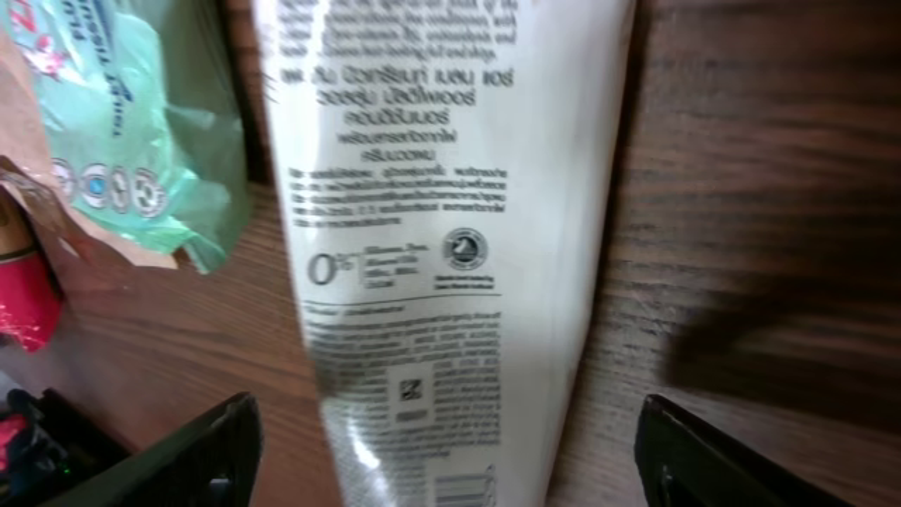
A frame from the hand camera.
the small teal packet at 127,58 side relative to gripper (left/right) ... Left.
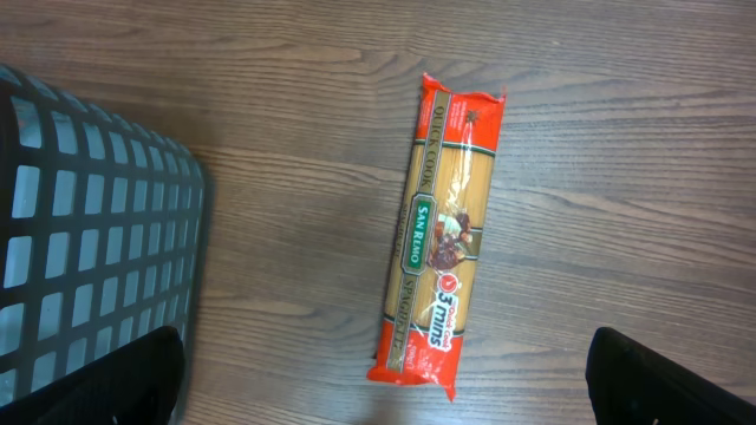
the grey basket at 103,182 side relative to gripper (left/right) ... Left.
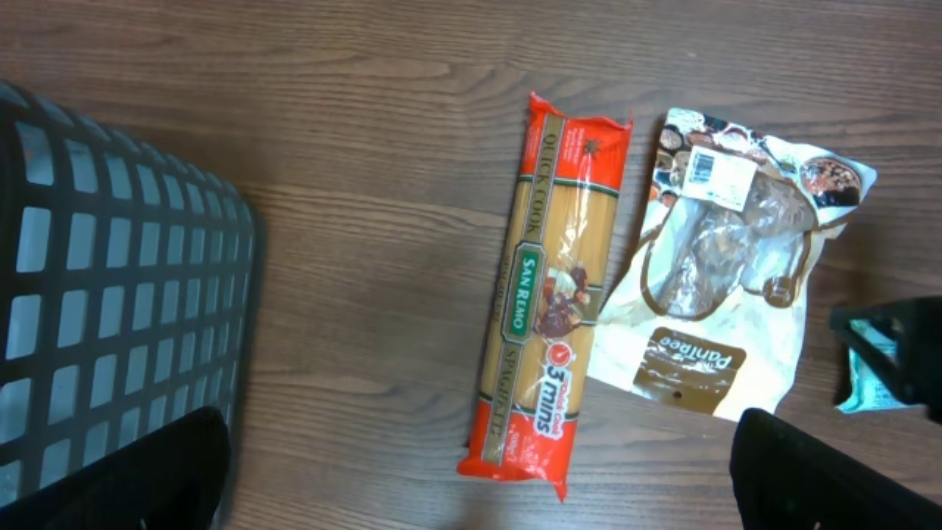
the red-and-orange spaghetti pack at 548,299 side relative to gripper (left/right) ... Right.
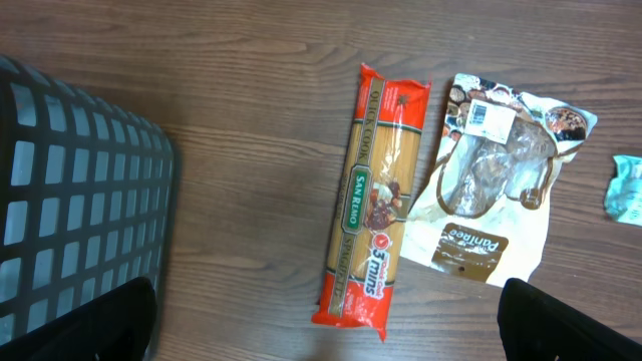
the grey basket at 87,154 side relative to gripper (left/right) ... Left.
